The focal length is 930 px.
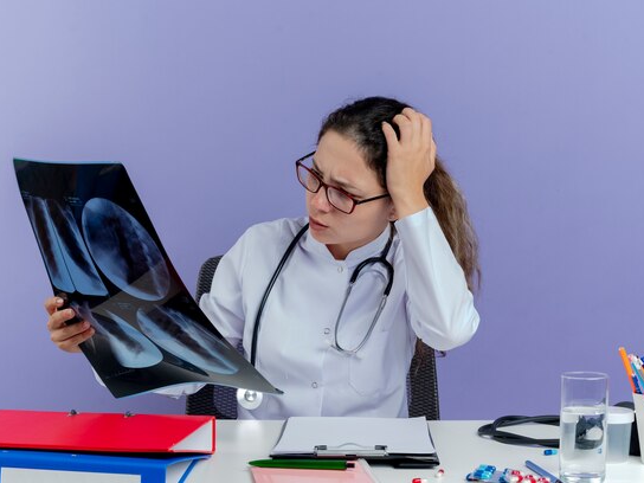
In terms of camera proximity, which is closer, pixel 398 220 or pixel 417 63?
pixel 398 220

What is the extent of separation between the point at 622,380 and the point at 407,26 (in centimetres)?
107

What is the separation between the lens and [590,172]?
239 cm

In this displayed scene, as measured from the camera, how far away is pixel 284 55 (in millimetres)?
2341

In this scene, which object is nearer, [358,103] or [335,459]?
[335,459]

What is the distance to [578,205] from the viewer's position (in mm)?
2395

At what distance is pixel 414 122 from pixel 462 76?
721mm

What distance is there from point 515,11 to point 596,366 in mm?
932

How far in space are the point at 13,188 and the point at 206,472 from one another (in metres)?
1.32

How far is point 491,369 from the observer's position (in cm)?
243

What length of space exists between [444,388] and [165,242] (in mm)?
809

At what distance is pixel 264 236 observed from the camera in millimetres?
1881

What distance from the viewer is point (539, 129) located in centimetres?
238

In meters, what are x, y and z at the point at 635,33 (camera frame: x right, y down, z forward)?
(0.79, -0.53, 2.37)

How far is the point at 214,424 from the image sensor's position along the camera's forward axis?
1372mm

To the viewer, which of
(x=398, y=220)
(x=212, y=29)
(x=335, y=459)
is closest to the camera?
(x=335, y=459)

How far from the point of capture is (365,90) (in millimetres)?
2355

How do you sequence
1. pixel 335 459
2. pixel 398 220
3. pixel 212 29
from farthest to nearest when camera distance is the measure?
1. pixel 212 29
2. pixel 398 220
3. pixel 335 459

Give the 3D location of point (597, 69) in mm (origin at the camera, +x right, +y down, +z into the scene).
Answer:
(697, -436, 2374)

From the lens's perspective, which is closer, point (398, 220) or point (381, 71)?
point (398, 220)

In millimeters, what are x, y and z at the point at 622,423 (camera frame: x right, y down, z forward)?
(431, 261, 1346)

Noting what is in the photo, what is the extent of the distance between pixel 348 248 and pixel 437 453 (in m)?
0.57

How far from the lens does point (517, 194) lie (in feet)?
7.84
